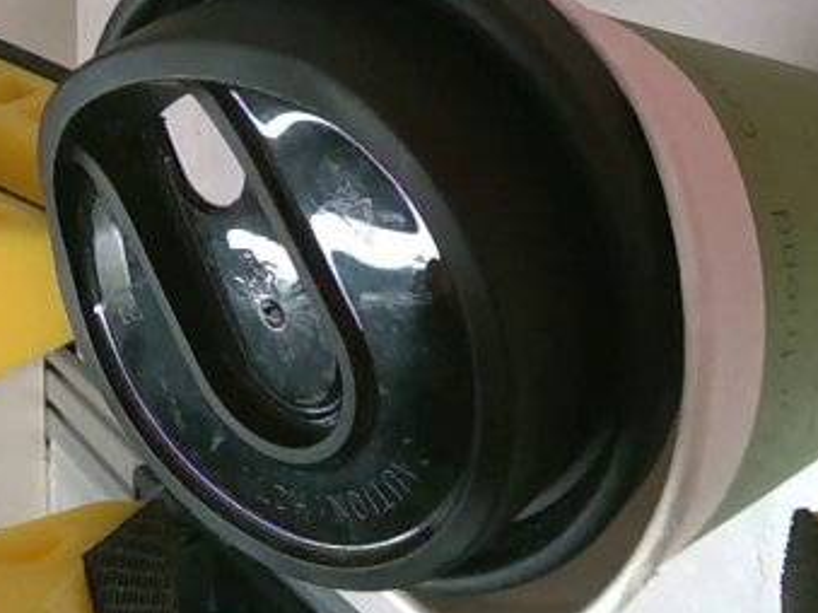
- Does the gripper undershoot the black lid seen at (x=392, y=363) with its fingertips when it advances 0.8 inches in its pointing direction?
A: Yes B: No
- B
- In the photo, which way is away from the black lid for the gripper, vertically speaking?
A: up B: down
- B
